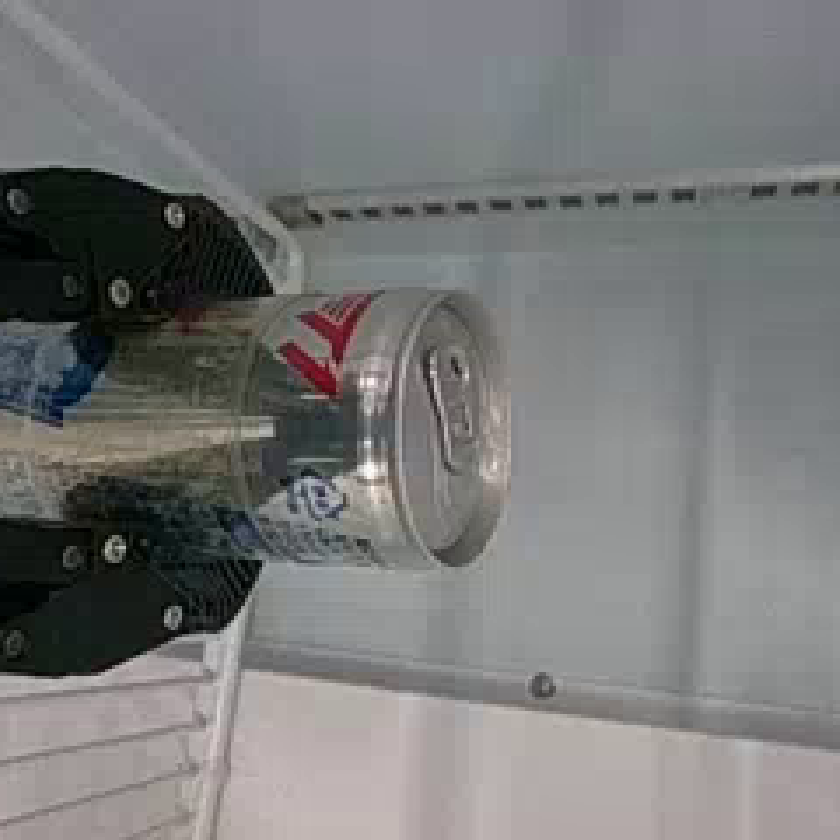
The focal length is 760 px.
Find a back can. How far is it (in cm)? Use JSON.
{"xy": [281, 428], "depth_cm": 13.5}
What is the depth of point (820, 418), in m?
0.285
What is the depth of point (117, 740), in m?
0.292
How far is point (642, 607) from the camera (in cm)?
28.8
